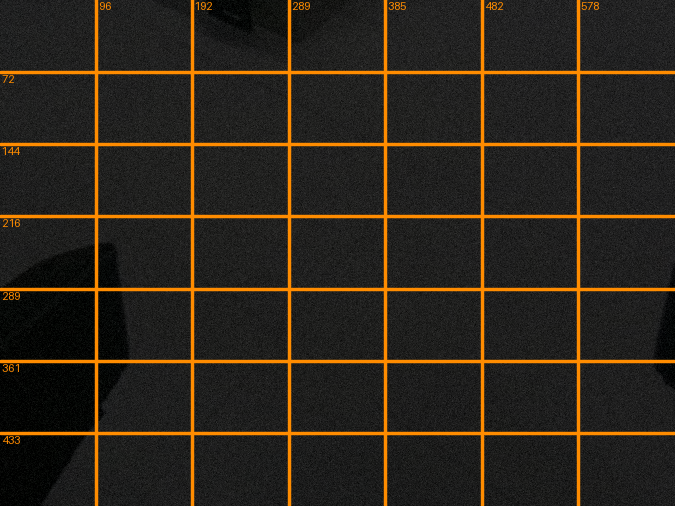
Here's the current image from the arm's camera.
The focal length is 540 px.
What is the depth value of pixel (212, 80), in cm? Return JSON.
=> {"answer_cm": 25.8}
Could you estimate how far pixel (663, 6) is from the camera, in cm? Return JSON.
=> {"answer_cm": 27.3}
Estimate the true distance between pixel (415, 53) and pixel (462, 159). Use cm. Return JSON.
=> {"answer_cm": 7.0}
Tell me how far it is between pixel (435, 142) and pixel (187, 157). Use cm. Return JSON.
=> {"answer_cm": 10.8}
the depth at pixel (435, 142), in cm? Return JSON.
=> {"answer_cm": 23.3}
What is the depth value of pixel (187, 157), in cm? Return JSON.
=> {"answer_cm": 23.4}
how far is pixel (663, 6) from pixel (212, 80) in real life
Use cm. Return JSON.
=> {"answer_cm": 23.5}
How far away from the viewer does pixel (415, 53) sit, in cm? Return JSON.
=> {"answer_cm": 26.2}
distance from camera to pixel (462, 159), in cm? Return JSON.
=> {"answer_cm": 22.8}
